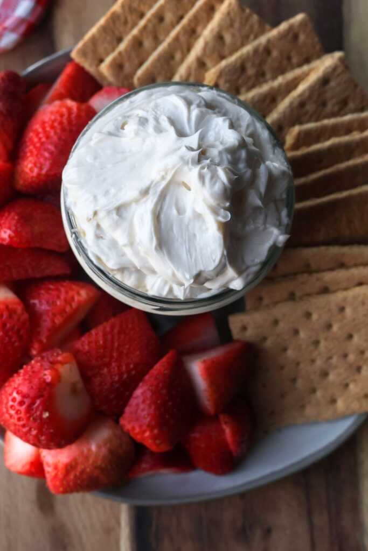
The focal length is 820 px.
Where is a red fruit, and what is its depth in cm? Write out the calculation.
Position in the image: (116, 359)
Edges: (96, 408), (138, 310)
Span in the image = sqrt((138 - 96)^2 + (408 - 310)^2) = 107 px
Real span ≈ 4.8 cm
Depth = focal length * real span / span in the image = 820 * 4.8 / 107 = 36.8 cm
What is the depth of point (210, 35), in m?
0.379
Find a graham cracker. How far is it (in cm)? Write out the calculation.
Position in the image: (268, 57)
Edges: (206, 84), (314, 32)
Span in the image = sqrt((314 - 206)^2 + (84 - 32)^2) = 120 px
Real span ≈ 5.6 cm
Depth = focal length * real span / span in the image = 820 * 5.6 / 120 = 38.3 cm
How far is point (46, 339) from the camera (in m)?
0.368
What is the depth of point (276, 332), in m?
0.382
